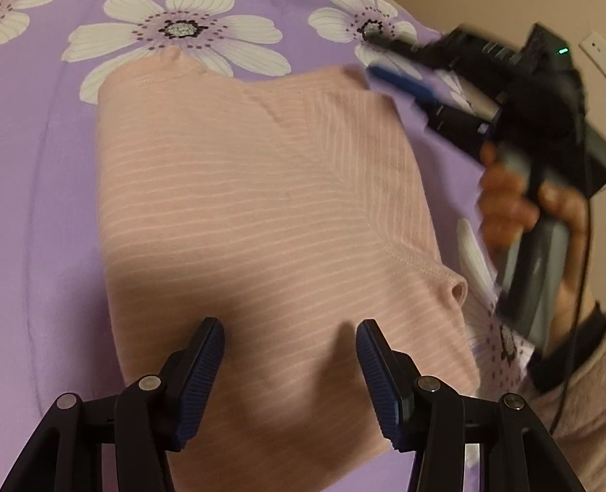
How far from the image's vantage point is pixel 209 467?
0.09m

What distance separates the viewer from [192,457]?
0.09m

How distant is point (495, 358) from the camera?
8.78 inches

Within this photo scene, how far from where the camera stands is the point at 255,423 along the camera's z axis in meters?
0.10

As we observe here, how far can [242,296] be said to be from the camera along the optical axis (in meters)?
0.12

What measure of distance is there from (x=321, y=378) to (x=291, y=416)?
0.071ft

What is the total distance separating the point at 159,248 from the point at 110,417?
6.8 centimetres

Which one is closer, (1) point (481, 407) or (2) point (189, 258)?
(1) point (481, 407)

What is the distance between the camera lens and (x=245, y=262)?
12.6 cm

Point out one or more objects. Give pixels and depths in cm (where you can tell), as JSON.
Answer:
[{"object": "pink striped garment", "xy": [256, 217], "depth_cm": 13.7}, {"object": "purple flowered bedsheet", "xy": [1, 187]}]

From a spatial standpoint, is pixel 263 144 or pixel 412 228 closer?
pixel 263 144

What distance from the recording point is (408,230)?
187 millimetres

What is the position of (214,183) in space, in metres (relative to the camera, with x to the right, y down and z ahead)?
(-0.041, -0.029, 0.133)

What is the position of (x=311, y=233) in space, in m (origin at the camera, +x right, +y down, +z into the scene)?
(0.004, -0.006, 0.150)

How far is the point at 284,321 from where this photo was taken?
12.5 centimetres

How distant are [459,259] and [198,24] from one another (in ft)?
1.19

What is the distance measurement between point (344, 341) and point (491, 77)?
0.598ft
